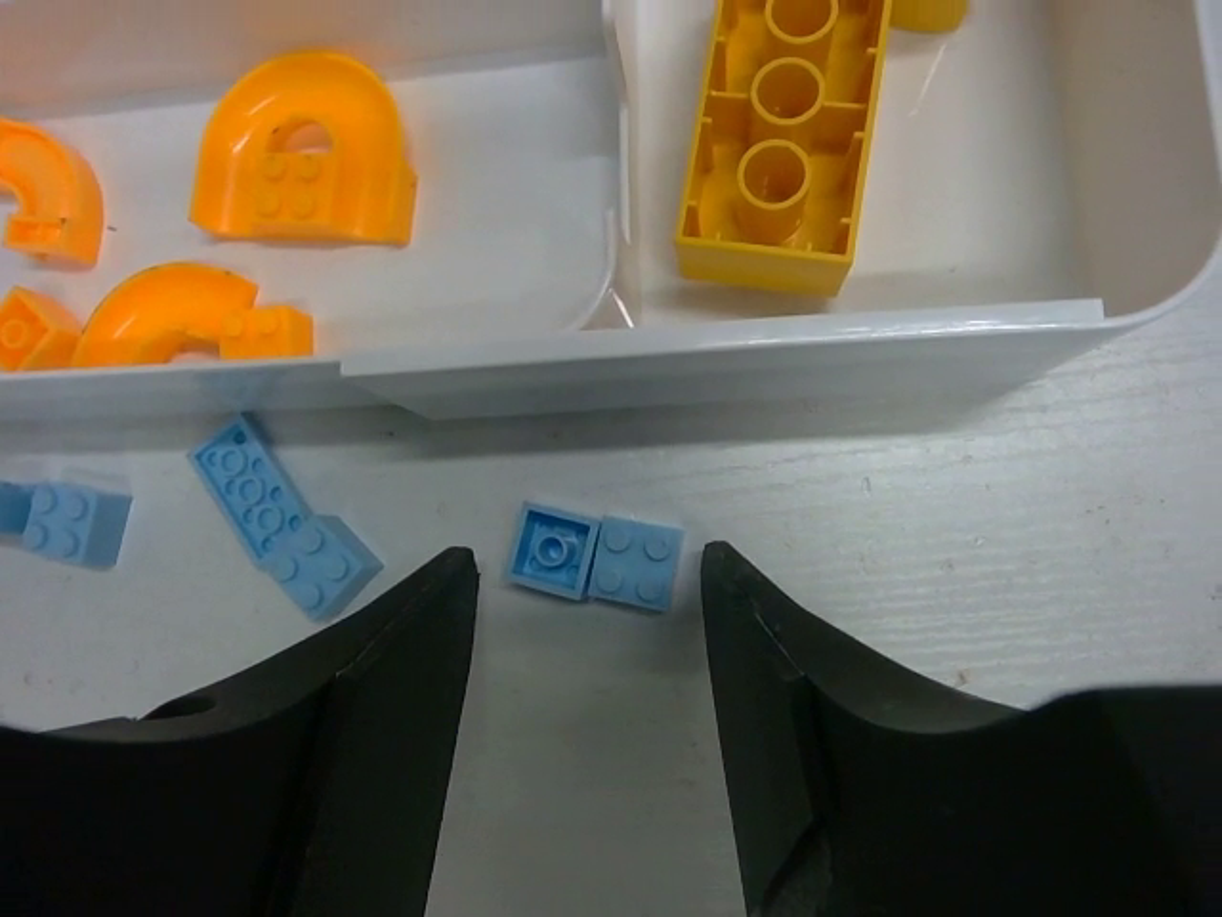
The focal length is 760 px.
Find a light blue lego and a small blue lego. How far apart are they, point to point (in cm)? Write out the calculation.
Light blue lego: at (634, 572), depth ≈ 14.6 cm
Small blue lego: at (319, 564), depth ≈ 15.5 cm
Difference across the image ≈ 6.5 cm
Depth difference = 15.5 - 14.6 = 0.9 cm
Distance = sqrt(difference across the image^2 + depth difference^2) = sqrt(6.5^2 + 0.9^2) = 6.6 cm
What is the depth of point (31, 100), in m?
0.18
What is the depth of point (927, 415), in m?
0.15
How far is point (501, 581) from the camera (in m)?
0.16
